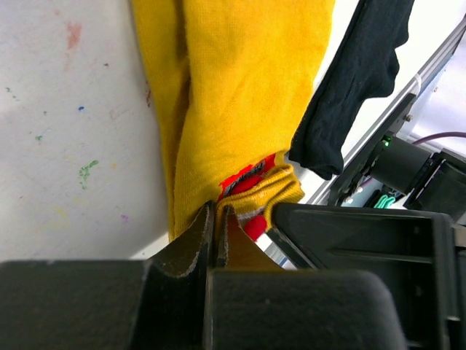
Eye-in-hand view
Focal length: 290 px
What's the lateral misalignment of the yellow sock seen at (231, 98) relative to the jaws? 0.6cm right
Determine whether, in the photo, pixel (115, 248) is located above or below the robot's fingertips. below
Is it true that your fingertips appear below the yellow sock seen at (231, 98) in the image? yes
